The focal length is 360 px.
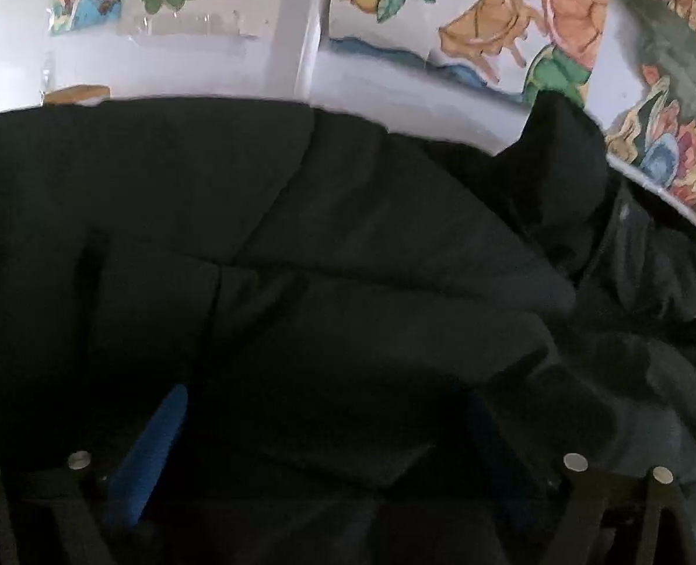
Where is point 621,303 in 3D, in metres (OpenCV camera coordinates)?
(0.187, 0.014, 0.193)

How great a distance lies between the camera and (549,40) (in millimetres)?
231

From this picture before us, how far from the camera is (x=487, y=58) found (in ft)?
0.843

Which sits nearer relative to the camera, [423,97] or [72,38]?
[423,97]

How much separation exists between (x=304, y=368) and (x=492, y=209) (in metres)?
0.155

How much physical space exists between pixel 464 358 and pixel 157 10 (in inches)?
19.48

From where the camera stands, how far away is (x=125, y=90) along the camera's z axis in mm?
377

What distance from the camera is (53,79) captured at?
1.300ft

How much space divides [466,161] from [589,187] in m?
0.083

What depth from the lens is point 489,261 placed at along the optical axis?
166 mm

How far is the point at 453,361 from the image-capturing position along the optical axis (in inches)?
4.78

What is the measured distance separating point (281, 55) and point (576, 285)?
33.8 cm

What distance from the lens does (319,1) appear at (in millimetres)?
268

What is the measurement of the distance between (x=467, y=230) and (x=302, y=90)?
0.836 ft

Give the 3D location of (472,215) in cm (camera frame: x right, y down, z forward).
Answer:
(6.6, -3.5, 17.9)

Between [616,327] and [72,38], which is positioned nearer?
[616,327]

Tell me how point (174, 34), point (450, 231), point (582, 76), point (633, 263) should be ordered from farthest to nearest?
point (174, 34), point (582, 76), point (633, 263), point (450, 231)

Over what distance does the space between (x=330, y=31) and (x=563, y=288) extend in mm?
298

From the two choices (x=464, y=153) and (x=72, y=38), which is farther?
(x=72, y=38)

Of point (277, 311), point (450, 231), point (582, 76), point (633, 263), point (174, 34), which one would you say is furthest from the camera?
point (174, 34)

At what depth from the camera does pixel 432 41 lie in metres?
0.262

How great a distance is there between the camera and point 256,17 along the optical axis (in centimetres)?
29.3

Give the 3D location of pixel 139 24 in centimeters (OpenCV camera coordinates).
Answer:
(-26.5, -34.0, 31.7)
